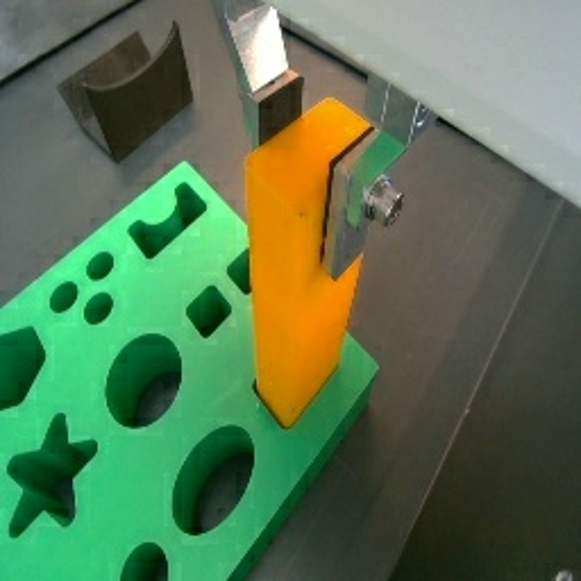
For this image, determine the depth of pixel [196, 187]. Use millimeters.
325 mm.

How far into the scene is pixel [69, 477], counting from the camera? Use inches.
10.2 in.

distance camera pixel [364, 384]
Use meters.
0.240 m.

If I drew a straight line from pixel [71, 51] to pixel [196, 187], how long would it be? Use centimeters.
36.9 cm.

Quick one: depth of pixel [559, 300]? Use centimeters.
31.6 cm.

